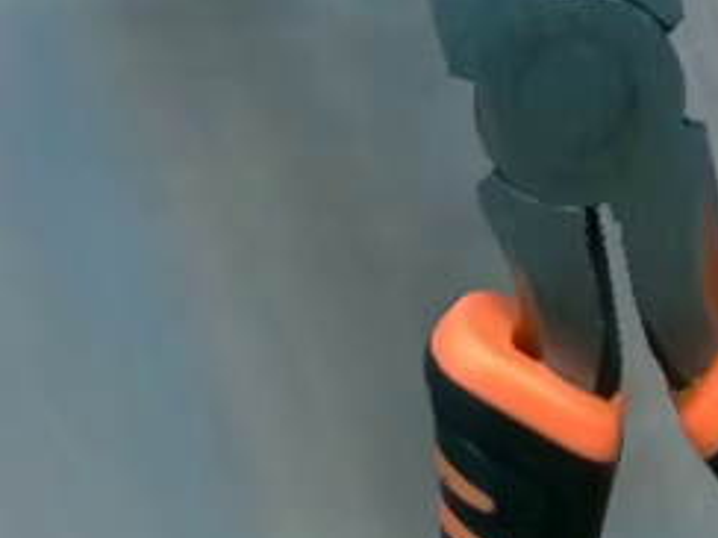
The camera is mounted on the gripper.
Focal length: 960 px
What's the depth of the spot at 616,189 in this frame? (in centimetres) Just the number. 6.6
What's the depth of the spot at 145,210 in this frame? (in centimetres) Just the number. 18.2
What's the camera's distance to the spot at 166,142? (in centimetres) Just the number. 18.1
